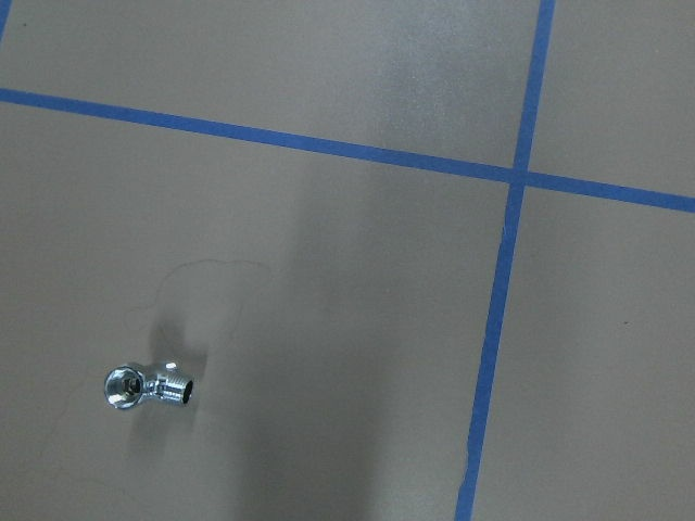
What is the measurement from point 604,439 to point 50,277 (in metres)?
0.393

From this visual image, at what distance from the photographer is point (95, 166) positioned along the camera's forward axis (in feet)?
1.196

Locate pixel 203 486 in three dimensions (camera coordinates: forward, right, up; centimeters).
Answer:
(33.5, -9.6, -15.3)

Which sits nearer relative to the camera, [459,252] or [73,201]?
[459,252]

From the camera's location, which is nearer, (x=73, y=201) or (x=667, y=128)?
(x=667, y=128)

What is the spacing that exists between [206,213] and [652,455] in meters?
0.336

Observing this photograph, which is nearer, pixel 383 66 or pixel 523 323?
pixel 523 323

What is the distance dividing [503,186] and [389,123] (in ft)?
0.297

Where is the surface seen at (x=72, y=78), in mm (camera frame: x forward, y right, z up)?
(373, -206, 135)

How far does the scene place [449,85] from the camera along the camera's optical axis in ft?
1.160

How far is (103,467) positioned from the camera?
0.340 meters

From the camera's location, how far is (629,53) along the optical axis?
0.347 metres

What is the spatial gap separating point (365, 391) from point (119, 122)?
26.2 cm

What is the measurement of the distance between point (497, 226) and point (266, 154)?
16.9 cm

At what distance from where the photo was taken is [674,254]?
1.086ft

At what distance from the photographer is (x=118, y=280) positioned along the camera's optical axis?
354 millimetres

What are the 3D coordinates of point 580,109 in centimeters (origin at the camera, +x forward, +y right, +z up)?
(34.5, 16.1, 10.3)

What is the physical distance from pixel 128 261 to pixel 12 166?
11.7 cm

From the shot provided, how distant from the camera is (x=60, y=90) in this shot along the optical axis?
0.373 meters

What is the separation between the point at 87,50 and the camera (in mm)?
375

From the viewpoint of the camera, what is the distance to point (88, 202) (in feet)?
1.187
